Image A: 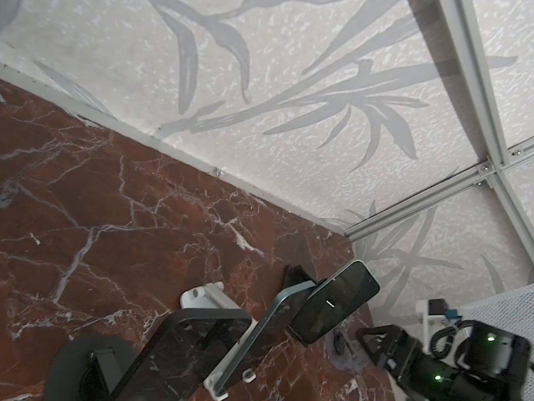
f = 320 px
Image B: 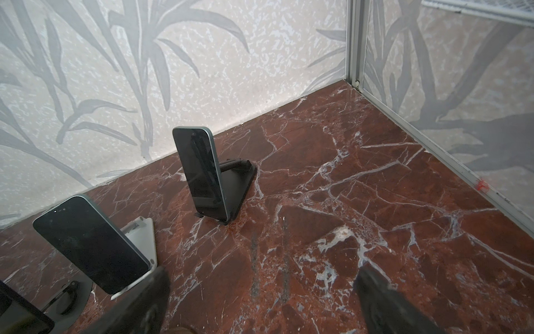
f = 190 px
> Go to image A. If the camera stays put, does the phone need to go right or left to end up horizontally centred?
Left.
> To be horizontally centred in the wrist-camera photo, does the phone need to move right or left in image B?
Right.
